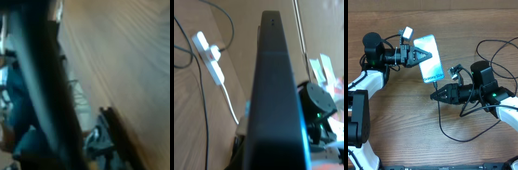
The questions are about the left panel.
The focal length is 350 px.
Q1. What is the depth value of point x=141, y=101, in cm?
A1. 45.0 cm

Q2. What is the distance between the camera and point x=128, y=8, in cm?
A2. 48.8 cm

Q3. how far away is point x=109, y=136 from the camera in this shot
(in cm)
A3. 49.1 cm

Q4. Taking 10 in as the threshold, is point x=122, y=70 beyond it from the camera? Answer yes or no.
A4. yes

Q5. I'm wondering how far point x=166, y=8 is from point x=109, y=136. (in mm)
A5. 196 mm

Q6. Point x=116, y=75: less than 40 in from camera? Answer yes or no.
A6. yes

